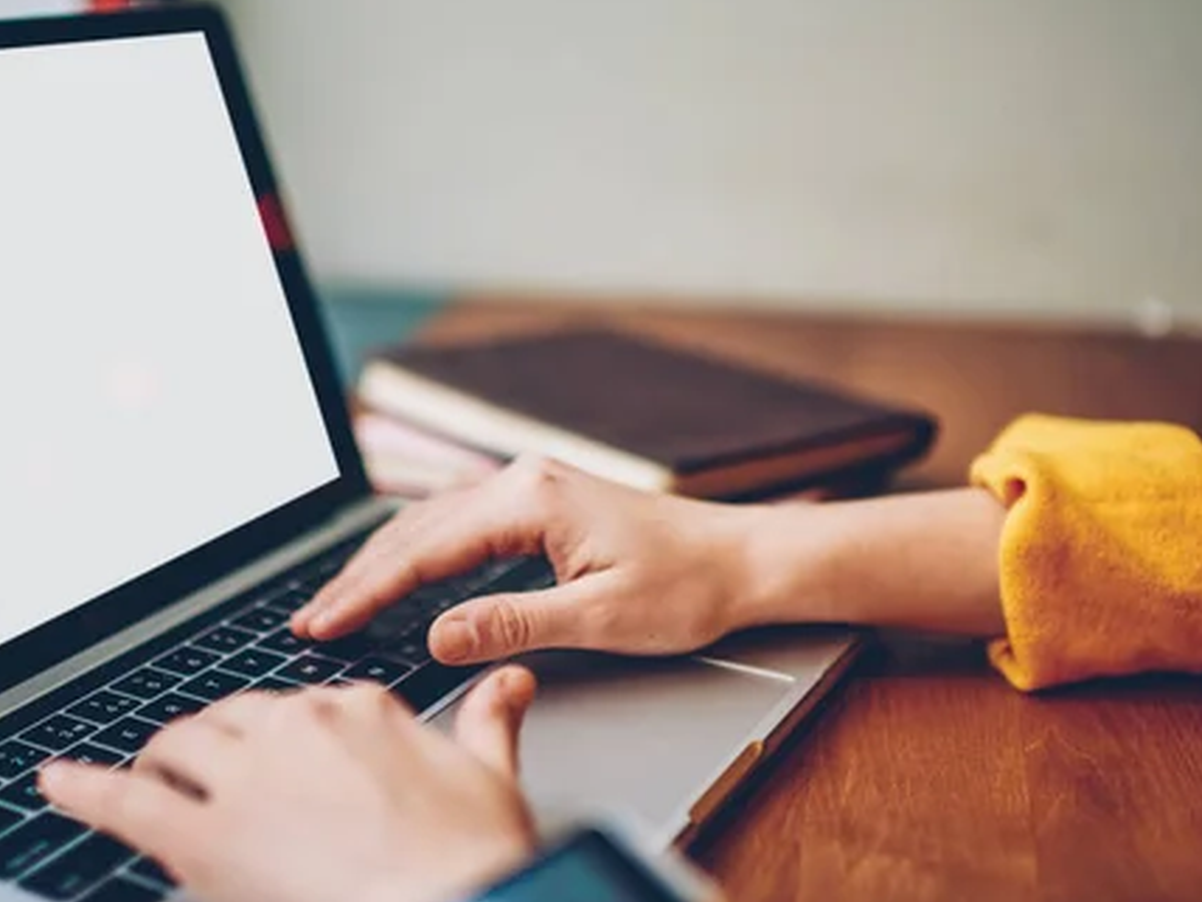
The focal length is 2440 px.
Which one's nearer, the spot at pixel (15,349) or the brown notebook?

The spot at pixel (15,349).

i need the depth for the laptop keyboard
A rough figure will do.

71 centimeters.

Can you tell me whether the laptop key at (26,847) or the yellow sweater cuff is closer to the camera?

The laptop key.

